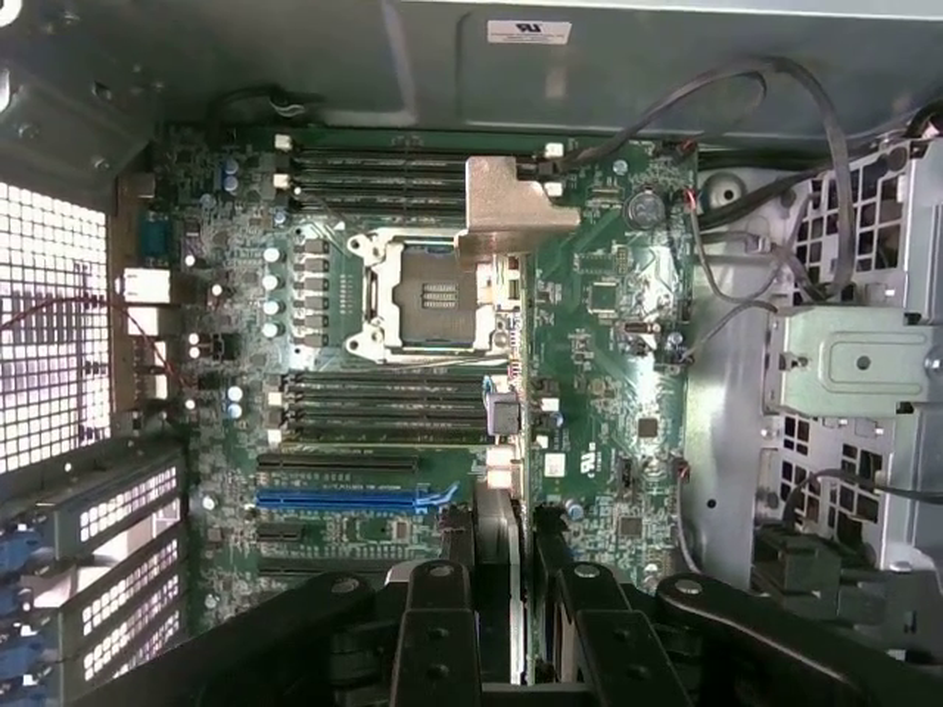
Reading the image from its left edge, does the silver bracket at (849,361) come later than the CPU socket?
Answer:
Yes
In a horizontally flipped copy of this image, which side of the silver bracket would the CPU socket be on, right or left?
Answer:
Right
